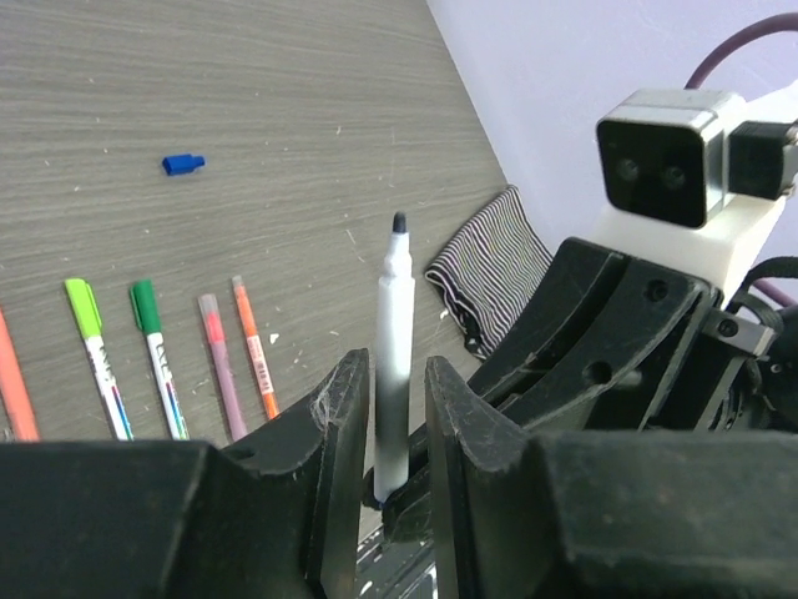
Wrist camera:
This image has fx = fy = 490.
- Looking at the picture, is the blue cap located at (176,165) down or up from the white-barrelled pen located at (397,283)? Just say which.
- Up
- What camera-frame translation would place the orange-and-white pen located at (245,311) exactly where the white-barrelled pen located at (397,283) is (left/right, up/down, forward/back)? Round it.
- Right 0.13 m, up 0.01 m, back 0.29 m
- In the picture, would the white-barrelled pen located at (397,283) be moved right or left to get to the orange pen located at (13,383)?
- Left
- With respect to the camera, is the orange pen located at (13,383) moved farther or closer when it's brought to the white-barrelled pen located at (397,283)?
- Closer
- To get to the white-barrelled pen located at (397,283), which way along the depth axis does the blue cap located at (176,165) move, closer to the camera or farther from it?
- Closer
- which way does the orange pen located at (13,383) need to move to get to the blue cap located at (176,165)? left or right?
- Right
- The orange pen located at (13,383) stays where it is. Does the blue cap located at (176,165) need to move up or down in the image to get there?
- Down
